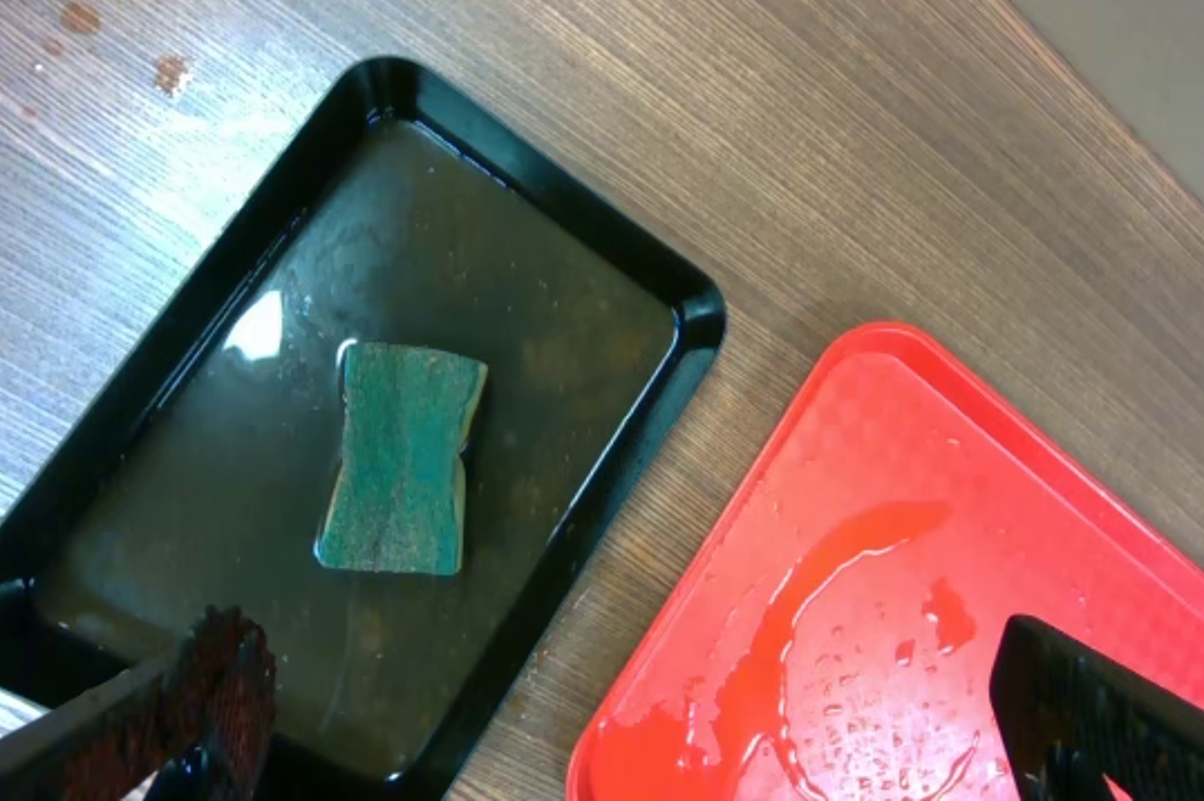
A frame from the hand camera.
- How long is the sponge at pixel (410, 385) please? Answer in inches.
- It comes to about 4 in.
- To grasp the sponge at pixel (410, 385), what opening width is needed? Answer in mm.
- That'd be about 46 mm.
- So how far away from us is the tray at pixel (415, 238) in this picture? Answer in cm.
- It's about 32 cm away.
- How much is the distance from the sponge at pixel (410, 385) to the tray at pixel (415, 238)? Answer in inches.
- Approximately 3 in.
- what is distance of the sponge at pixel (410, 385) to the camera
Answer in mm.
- Looks like 293 mm.
